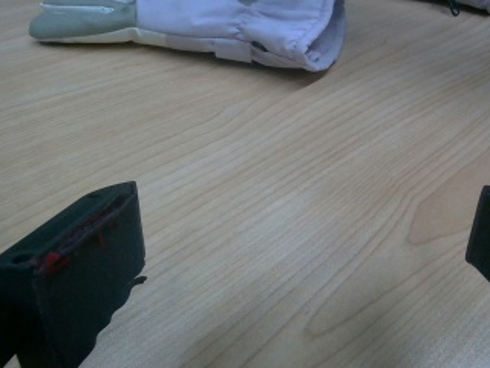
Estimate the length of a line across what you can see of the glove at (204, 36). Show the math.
Actual size ≈ 24.6 cm
Edge pixels: (31, 36), (343, 36)
Apparent size = 343 - 31 = 312 px
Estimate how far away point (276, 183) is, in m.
0.165
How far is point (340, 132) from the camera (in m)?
0.193
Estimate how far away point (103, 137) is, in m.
0.189
